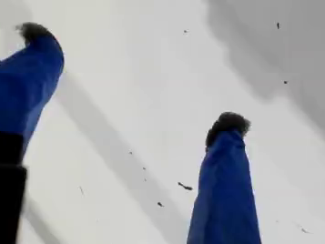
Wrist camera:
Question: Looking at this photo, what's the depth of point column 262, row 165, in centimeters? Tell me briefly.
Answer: Point column 262, row 165 appears at a camera distance of 22.3 centimeters.

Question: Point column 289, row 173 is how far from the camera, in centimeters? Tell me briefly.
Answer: The range from the camera to point column 289, row 173 is 21.4 centimeters.

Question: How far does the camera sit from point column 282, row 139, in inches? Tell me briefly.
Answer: Point column 282, row 139 has a depth from the camera of 8.2 inches.

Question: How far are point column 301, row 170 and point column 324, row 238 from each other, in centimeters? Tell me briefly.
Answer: The Euclidean distance from point column 301, row 170 to point column 324, row 238 measures 4.1 centimeters.

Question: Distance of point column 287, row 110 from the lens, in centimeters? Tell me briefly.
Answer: The distance between the lens and point column 287, row 110 is 20.1 centimeters.

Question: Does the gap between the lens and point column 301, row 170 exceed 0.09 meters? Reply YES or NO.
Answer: YES

